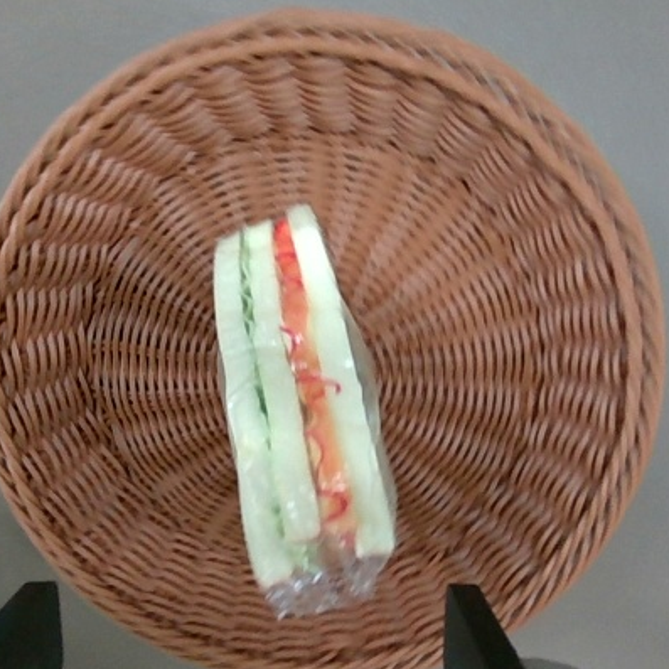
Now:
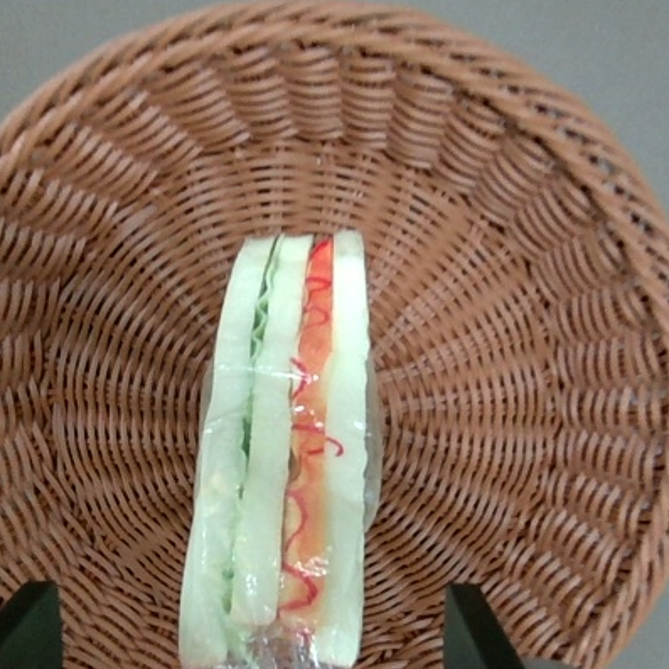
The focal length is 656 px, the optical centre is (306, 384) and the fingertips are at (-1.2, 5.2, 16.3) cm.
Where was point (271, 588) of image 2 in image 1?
[309, 508]
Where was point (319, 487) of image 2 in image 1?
[328, 421]
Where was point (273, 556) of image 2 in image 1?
[304, 484]
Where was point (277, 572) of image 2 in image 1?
[311, 495]
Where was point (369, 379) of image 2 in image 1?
[349, 327]
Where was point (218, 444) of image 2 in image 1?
[240, 412]
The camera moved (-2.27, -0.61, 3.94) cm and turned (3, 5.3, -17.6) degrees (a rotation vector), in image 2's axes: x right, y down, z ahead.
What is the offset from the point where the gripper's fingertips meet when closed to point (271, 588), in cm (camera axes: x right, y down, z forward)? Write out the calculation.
Match in image 1: (309, 508)
Lens distortion: small
With the camera's turn undone = (309, 508) rotated by (-3, -5.3, 17.6) degrees = (205, 530)
Disparity in x = 205 - 271 = -66 px
Pixels from centre = 205 - 306 = -101 px
Depth = (focal length * move right - pixels from centre * move ahead) / disparity = (656 * (-2.27) - (-101) * 3.94) / (-66) = (-1489.12 - (-397.94)) / (-66) = -1091.18 / (-66) = 16.5 cm
Right of the camera = (x - centre x) * depth / focal length = (271 - 306) * 16.5 / 656 = -0.9 cm
Down from the camera = (y - centre y) * depth / focal length = (588 - 384) * 16.5 / 656 = 5.1 cm
From the fingertips = (right, down, depth) - fingertips = (-0.9, 5.1, 16.5) - (-1.2, 5.2, 16.3) = (0.3, -0.1, 0.2) cm
Between the fingers? yes
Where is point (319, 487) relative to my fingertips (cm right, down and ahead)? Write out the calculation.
Match in image 1: (328, 421)
Lens distortion: small
With the camera's turn undone = (328, 421) rotated by (-3, -5.3, 17.6) degrees = (251, 451)
Disparity in x = 251 - 319 = -68 px
Pixels from centre = 251 - 306 = -55 px
Depth = (focal length * move right - pixels from centre * move ahead) / disparity = (656 * (-2.27) - (-55) * 3.94) / (-68) = (-1489.12 - (-216.7)) / (-68) = -1272.42 / (-68) = 18.7 cm
Right of the camera = (x - centre x) * depth / focal length = (319 - 306) * 18.7 / 656 = 0.4 cm
Down from the camera = (y - centre y) * depth / focal length = (487 - 384) * 18.7 / 656 = 2.9 cm
From the fingertips = (right, down, depth) - fingertips = (0.4, 2.9, 18.7) - (-1.2, 5.2, 16.3) = (1.6, -2.3, 2.4) cm
Between the fingers? no
